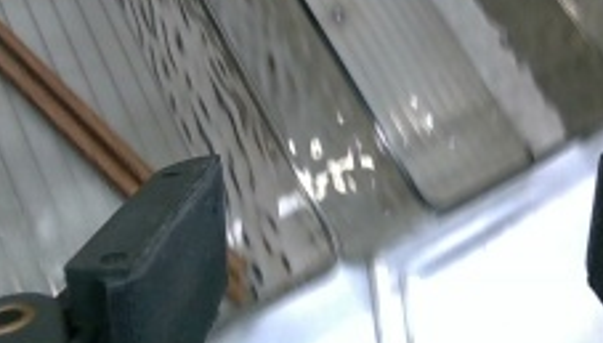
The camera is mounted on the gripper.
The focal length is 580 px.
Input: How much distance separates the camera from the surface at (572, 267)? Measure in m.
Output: 0.312
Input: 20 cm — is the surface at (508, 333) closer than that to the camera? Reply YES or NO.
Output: NO
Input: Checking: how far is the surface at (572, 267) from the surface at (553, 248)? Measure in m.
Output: 0.015
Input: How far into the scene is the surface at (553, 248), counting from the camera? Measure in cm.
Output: 31.3
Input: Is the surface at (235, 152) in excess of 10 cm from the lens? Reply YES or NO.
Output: YES
